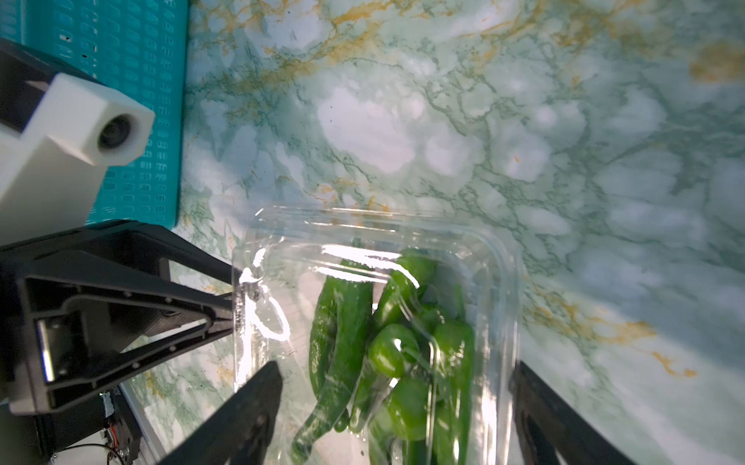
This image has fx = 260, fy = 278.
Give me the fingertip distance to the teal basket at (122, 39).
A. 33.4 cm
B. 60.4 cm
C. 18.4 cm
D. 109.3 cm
A
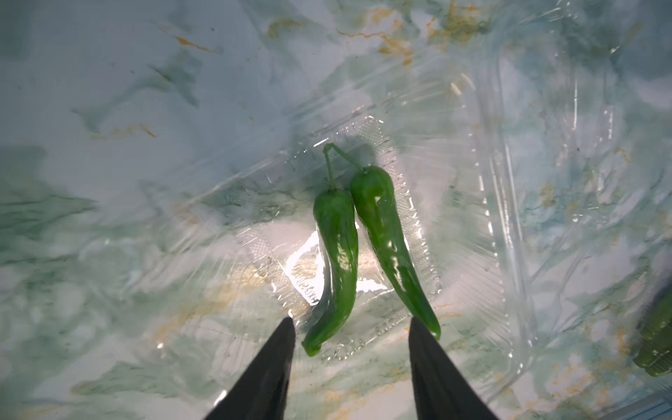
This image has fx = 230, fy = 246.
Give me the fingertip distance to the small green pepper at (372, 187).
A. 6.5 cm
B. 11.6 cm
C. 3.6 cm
A
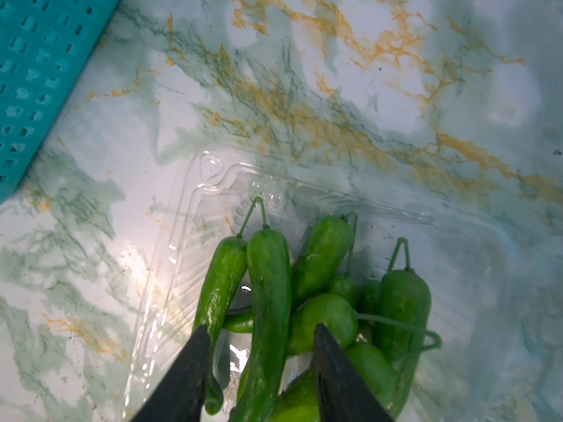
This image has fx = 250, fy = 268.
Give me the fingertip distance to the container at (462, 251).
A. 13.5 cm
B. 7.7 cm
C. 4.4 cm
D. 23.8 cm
A
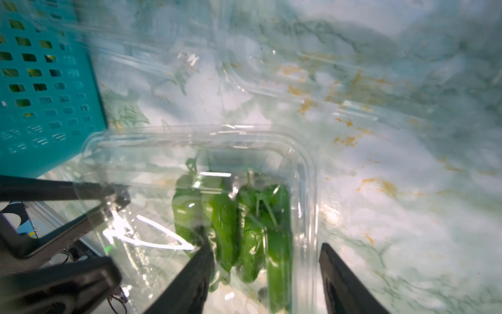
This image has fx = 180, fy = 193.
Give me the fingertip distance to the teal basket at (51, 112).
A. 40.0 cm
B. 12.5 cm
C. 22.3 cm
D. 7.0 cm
C
